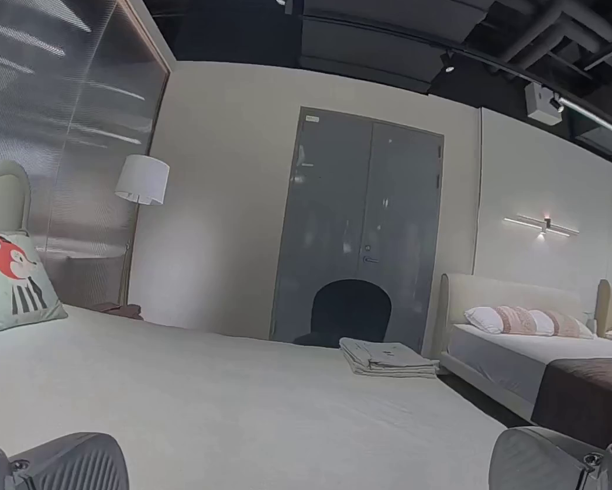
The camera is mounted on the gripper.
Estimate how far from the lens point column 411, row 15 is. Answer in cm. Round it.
207 cm
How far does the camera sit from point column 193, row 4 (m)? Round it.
3.11 m
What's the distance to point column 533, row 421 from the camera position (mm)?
1372 mm
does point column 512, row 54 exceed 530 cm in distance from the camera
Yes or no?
no
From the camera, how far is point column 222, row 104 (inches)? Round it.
118 in
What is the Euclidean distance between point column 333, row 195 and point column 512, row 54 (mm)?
2595 mm
